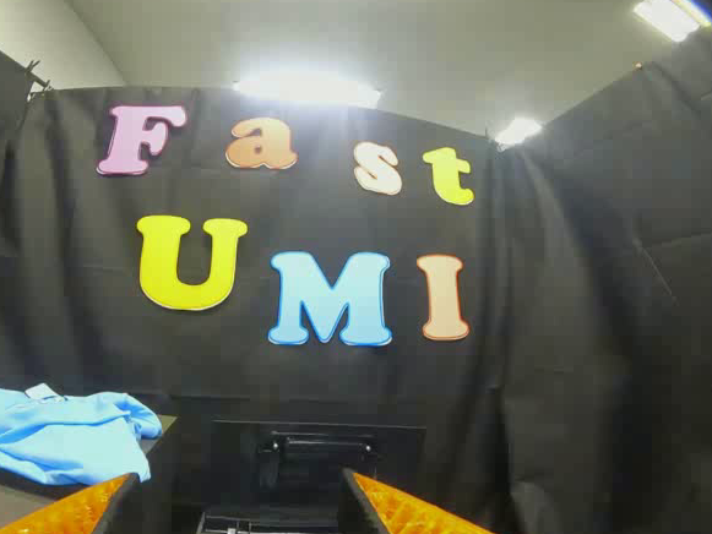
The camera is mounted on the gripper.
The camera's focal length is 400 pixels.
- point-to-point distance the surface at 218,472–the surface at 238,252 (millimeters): 760
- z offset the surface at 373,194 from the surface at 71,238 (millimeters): 380
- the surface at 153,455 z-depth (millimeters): 353
